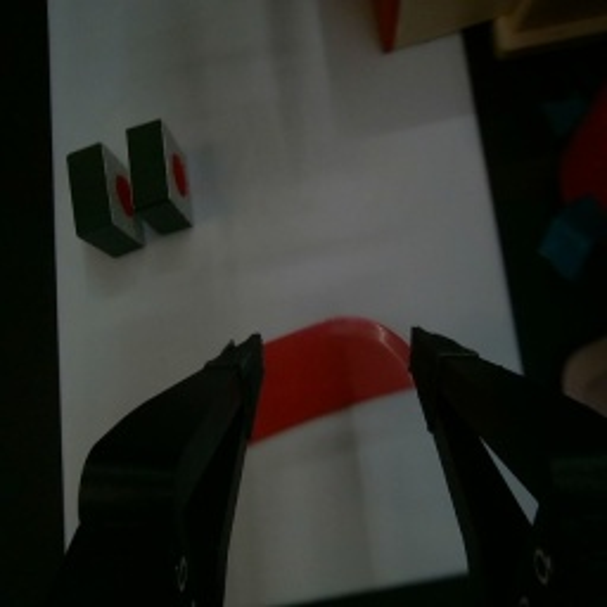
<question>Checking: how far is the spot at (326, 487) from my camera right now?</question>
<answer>7.9 in</answer>
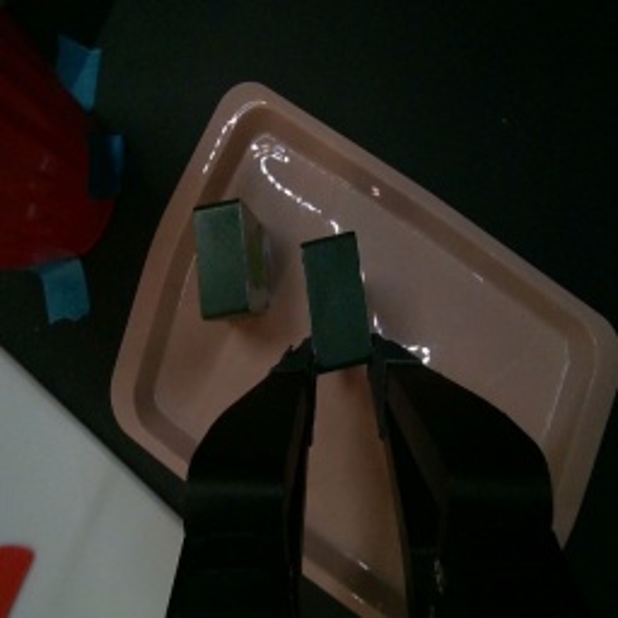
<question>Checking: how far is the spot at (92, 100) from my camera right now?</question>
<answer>7.7 in</answer>
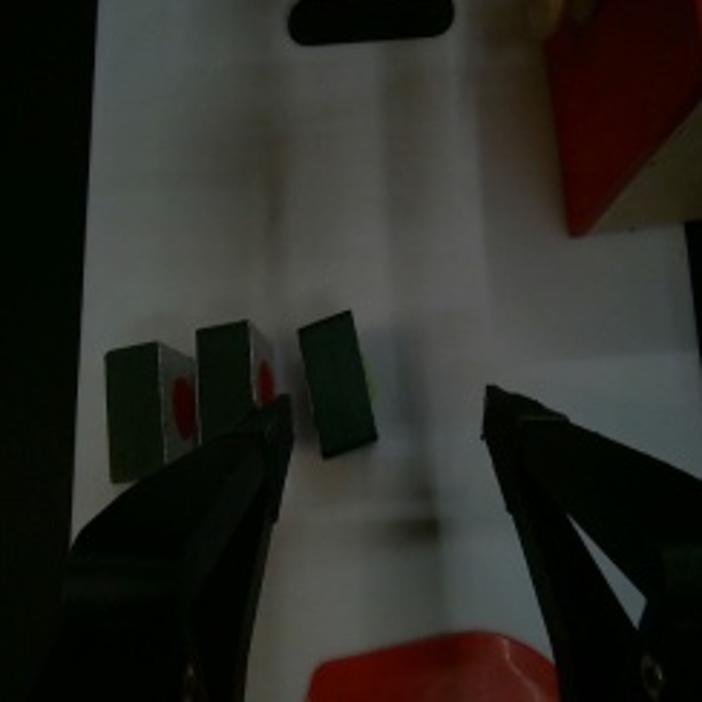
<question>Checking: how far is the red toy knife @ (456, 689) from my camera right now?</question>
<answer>7.1 in</answer>
